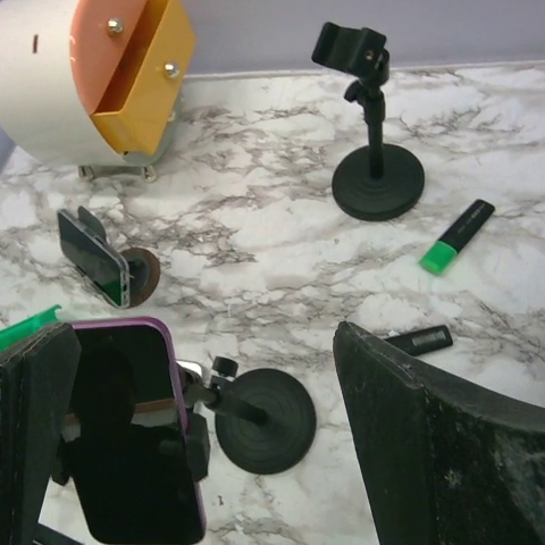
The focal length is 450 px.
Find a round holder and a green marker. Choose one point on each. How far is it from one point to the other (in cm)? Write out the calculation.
Round holder: pixel (268, 449), depth ≈ 46.7 cm
Green marker: pixel (470, 221), depth ≈ 49.8 cm
Difference in the image plane ≈ 33.6 cm
Depth difference = 49.8 - 46.7 = 3.1 cm
Distance = √(difference in the image plane² + depth difference²) = √(33.6² + 3.1²) = 33.7 cm
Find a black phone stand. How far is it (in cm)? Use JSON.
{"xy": [379, 178], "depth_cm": 55.2}
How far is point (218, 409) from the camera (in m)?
0.371
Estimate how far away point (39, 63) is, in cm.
52.5
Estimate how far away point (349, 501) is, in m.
0.435
